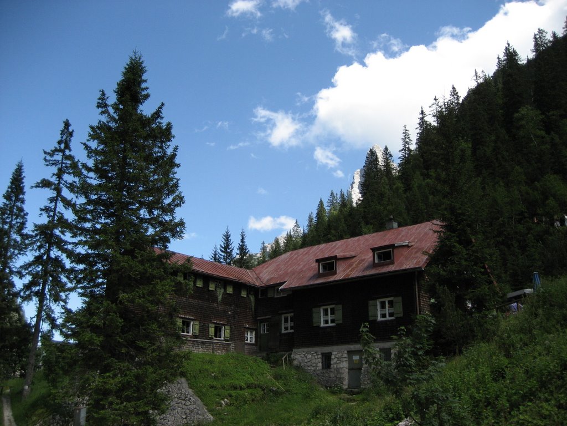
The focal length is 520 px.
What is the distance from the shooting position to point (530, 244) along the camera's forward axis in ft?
173

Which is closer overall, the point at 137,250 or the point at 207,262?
the point at 137,250

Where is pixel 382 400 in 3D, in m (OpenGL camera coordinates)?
(4.35, -8.19, -22.56)

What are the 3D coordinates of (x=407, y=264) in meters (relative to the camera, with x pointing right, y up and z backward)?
(7.43, -3.09, -30.78)

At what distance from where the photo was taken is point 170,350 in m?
21.6

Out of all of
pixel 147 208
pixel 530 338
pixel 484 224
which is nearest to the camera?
pixel 530 338

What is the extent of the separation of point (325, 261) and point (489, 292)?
1232cm

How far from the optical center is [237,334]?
124 feet

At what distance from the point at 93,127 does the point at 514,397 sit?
20.1 metres

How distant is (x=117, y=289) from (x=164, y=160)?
659 cm

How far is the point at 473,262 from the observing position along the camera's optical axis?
86.6 feet

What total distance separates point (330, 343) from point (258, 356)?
6.52 m

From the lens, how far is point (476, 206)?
2816 centimetres

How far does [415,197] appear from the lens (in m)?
76.8

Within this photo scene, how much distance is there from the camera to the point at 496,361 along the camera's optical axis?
18.1 meters

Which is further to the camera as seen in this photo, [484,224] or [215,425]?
[484,224]

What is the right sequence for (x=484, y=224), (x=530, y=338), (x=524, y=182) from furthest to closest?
(x=524, y=182) > (x=484, y=224) > (x=530, y=338)

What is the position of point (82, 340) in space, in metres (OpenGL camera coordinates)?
(-7.88, -4.97, -20.16)

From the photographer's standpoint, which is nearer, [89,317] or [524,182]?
[89,317]

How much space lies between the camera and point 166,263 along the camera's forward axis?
2300 cm

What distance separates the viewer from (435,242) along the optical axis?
1166 inches

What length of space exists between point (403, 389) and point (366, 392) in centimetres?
1572

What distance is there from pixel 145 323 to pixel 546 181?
55067 millimetres
